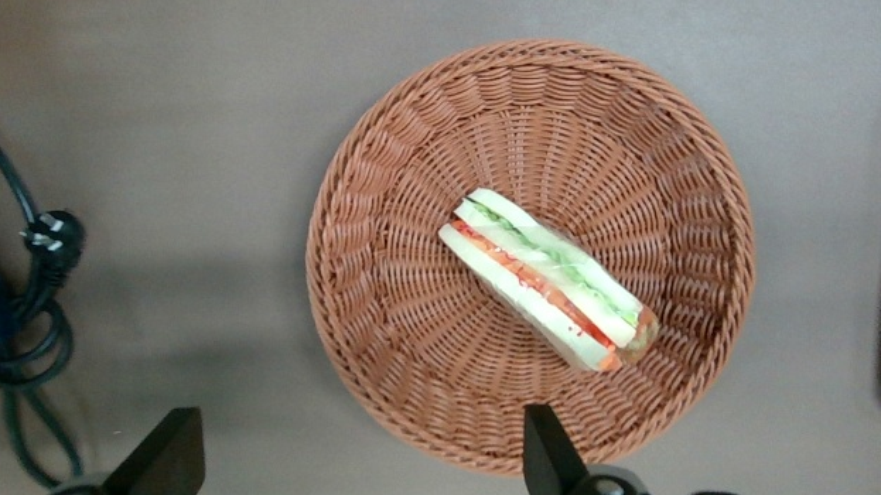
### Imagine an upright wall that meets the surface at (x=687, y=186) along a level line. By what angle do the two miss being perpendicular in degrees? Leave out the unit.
63

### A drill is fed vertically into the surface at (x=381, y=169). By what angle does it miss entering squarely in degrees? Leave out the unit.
60

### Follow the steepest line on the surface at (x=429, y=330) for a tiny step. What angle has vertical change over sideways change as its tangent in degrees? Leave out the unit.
5

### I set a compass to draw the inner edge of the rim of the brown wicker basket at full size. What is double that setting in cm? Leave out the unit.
27.2

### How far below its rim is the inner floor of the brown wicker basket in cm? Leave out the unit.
4.2

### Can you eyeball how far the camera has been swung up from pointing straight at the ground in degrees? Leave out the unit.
11

